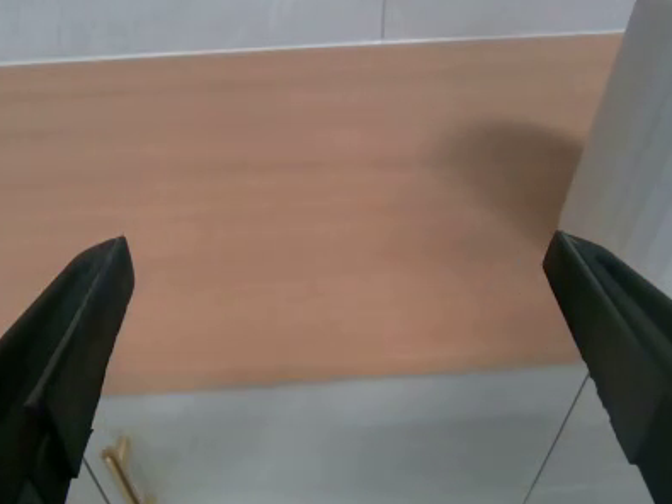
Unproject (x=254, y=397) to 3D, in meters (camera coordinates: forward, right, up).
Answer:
(0.382, -0.057, -0.102)

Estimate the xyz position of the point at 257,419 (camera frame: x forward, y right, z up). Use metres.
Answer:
(0.403, -0.058, -0.124)

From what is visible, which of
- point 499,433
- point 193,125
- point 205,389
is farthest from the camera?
point 193,125

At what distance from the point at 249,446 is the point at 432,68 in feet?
1.895

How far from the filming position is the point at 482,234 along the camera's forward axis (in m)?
0.479

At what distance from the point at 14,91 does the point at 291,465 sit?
0.612 meters

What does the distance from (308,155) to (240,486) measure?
0.331 metres

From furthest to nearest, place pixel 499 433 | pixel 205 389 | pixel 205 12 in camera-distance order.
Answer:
pixel 205 12, pixel 499 433, pixel 205 389

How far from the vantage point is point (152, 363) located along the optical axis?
0.358 metres

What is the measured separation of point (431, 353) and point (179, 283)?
0.196 m

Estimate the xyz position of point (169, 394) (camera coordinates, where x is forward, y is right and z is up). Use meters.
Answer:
(0.355, -0.110, -0.093)

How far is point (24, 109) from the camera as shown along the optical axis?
26.35 inches

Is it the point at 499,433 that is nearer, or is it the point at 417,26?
the point at 499,433

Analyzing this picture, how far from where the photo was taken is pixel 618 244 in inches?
15.96

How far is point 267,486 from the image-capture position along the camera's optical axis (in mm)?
487

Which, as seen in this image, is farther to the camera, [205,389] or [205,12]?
[205,12]

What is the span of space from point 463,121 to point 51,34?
588 millimetres

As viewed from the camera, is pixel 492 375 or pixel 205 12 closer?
pixel 492 375

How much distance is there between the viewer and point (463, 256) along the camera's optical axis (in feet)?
1.488

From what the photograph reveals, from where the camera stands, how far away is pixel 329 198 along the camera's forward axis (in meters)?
0.519

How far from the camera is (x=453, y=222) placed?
1.615 feet

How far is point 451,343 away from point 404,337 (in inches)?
1.26

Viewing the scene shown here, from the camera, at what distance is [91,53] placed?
0.799 meters
